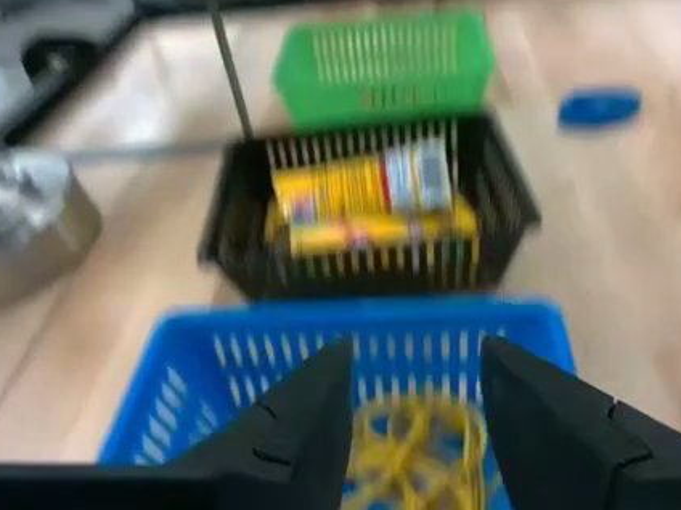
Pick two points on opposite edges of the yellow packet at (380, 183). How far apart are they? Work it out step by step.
Real size ≈ 8.9 cm
Edge pixels: (278, 200), (448, 172)
Size in pixels = sqrt((448 - 278)^2 + (200 - 172)^2) = 172 px
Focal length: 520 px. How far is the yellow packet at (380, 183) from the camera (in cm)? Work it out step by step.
Depth = focal length * real size / size in pixels = 520 * 8.9 / 172 = 26.9 cm
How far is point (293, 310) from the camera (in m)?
0.200
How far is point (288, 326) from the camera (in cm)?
19.9
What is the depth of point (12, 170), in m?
0.330
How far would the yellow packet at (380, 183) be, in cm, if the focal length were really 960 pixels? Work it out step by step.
Depth = focal length * real size / size in pixels = 960 * 8.9 / 172 = 49.7 cm
